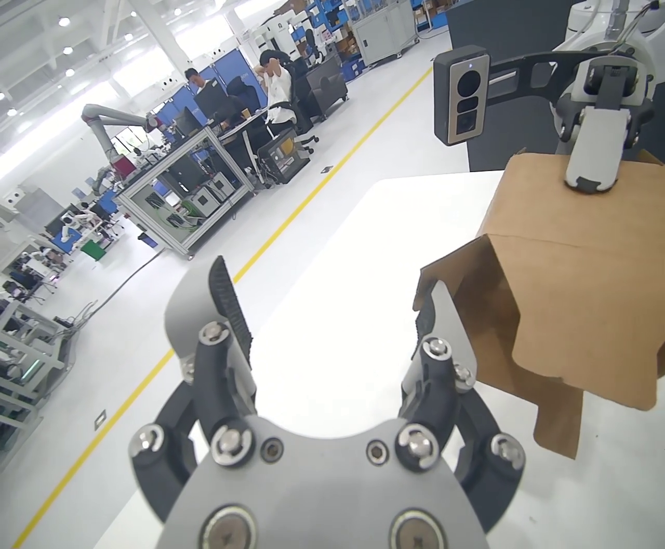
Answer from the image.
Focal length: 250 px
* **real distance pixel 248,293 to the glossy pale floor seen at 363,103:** 11 feet
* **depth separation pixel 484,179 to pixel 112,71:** 15 feet
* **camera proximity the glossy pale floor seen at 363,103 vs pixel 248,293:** pixel 248,293
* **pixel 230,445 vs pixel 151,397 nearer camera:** pixel 230,445
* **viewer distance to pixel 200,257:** 9 feet
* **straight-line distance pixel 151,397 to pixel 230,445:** 7 feet
